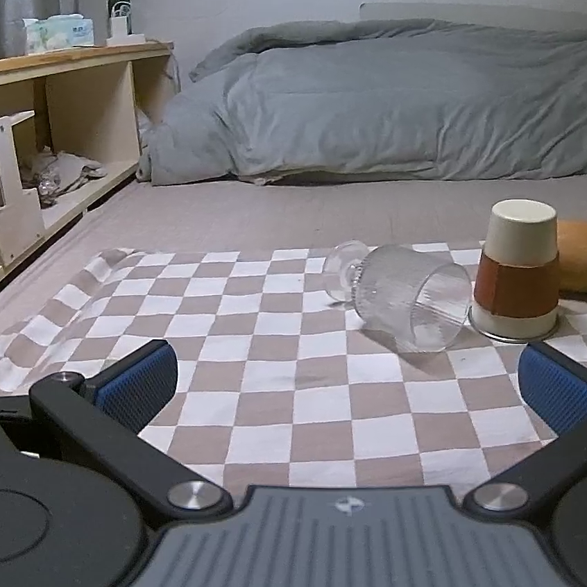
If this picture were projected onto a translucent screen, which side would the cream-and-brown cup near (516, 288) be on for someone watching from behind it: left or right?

left

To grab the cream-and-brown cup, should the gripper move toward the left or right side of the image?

right

